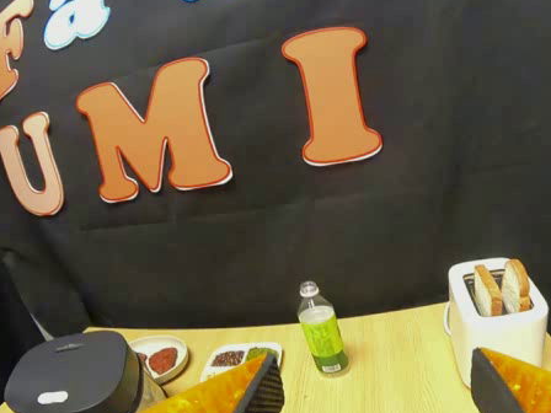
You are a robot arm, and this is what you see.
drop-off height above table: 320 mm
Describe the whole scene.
A light wooden table holds a dark rounded appliance, a small dish with reddish-brown contents, a divided white tray of food, a bottle with a green label and a white toaster with bread. Behind it hangs a black backdrop decorated with large orange letters and part of a blue and white one. Two orange and black gripper fingers reach in from the bottom edge.

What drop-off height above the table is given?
The drop-off height above the table is given as 320 mm.

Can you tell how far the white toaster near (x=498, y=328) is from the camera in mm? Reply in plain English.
Looking through the camera, the white toaster near (x=498, y=328) is about 418 mm away.

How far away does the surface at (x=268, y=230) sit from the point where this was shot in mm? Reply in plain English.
The distance from the camera to the surface at (x=268, y=230) comes out to 887 mm.

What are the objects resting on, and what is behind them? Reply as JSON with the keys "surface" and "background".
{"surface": "light wooden tabletop", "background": "black cloth or sheet with large letters on it"}

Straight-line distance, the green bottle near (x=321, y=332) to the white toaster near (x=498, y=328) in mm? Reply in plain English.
The estimated distance from the white toaster near (x=498, y=328) to the green bottle near (x=321, y=332) is 298 mm.

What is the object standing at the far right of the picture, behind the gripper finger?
It is a white toaster with two slices of bread in it.

